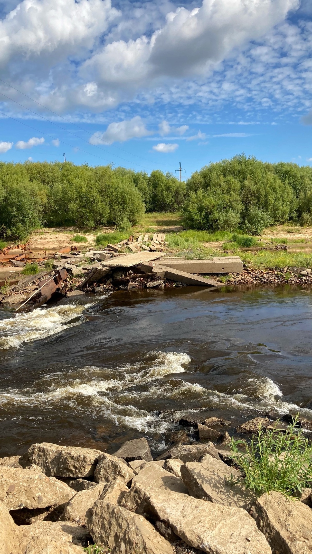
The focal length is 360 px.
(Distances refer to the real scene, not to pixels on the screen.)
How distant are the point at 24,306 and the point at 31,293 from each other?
3.33 ft

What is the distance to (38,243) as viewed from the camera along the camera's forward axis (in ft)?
90.3

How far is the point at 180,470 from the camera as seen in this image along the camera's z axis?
333 centimetres

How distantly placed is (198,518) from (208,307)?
32.1 feet

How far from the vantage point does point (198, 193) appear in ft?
105

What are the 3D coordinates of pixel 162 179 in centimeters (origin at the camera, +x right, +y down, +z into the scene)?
(89, -1354, 5000)

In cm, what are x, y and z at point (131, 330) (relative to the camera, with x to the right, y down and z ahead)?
(-68, 149, 1010)

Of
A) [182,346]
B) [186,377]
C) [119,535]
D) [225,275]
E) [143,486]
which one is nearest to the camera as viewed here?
[119,535]

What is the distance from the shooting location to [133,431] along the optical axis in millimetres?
5172

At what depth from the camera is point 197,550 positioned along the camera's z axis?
255 cm

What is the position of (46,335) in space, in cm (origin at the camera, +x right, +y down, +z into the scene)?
(-305, 164, 1007)

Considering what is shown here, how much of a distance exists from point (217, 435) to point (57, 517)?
7.89 feet

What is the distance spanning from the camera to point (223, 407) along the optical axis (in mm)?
5680

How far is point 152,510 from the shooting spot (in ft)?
9.09

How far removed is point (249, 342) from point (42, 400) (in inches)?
193

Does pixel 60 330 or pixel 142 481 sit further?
pixel 60 330

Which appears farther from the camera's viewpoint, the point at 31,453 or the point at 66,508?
the point at 31,453

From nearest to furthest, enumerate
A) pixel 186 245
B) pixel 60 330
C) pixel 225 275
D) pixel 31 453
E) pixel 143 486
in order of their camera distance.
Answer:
pixel 143 486, pixel 31 453, pixel 60 330, pixel 225 275, pixel 186 245

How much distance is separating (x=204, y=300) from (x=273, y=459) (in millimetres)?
9933

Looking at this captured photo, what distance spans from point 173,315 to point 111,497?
8.54 m

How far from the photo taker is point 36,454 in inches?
155

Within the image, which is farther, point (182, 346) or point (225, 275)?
point (225, 275)

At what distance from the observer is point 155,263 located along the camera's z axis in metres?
16.5
